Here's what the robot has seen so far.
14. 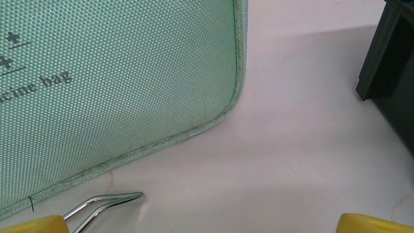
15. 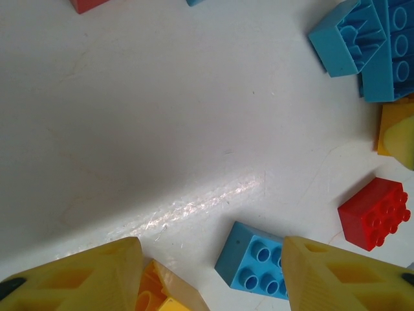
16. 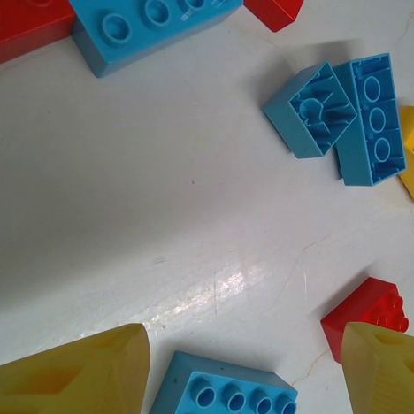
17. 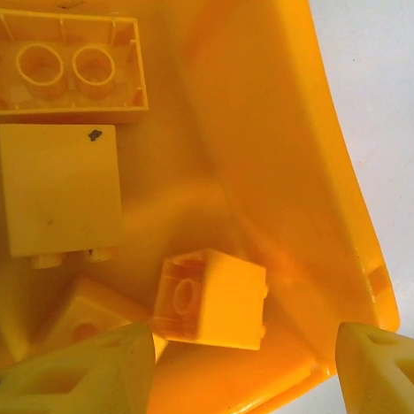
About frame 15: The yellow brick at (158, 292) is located 4.1 cm from the end effector's fingertips.
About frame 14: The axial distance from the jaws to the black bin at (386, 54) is 10.9 cm.
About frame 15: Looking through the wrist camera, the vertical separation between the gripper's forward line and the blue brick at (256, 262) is 4.2 cm down.
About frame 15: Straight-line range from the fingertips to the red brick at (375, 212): 14.5 cm.
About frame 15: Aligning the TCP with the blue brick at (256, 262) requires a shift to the right.
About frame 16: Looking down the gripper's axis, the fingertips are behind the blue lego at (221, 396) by 3.0 cm.
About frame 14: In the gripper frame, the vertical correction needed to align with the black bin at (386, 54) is 4.1 cm up.
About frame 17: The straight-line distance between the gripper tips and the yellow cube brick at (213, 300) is 3.2 cm.
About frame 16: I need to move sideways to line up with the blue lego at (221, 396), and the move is 0.9 cm left.
